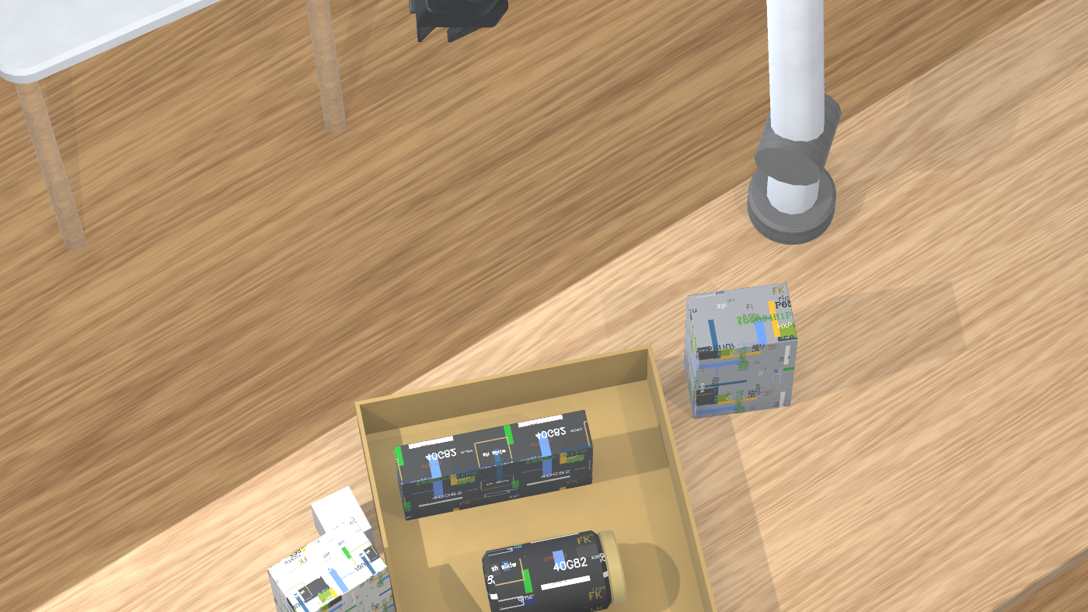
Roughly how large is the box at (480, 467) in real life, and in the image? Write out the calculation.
True size: about 19.1 cm
Endpoints: (399, 484), (592, 445)
Size in the image = sqrt((592 - 399)^2 + (484 - 445)^2) = 197 px
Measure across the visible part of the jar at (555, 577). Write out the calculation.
True size: about 13.2 cm
Endpoints: (486, 591), (621, 565)
Size in the image = sqrt((621 - 486)^2 + (591 - 565)^2) = 137 px
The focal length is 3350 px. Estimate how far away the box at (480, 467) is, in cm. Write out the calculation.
Distance = focal length * true size / size in the image = 3350 * 19.1 / 197 = 324.8 cm
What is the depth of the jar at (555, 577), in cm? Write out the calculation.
Distance = focal length * true size / size in the image = 3350 * 13.2 / 137 = 322.8 cm
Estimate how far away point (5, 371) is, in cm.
432.0
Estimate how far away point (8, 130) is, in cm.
448.1
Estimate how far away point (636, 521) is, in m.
3.328
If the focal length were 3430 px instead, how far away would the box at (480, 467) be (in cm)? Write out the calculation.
Distance = focal length * true size / size in the image = 3430 * 19.1 / 197 = 332.6 cm
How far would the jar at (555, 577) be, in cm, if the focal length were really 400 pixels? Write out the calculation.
Distance = focal length * true size / size in the image = 400 * 13.2 / 137 = 38.5 cm
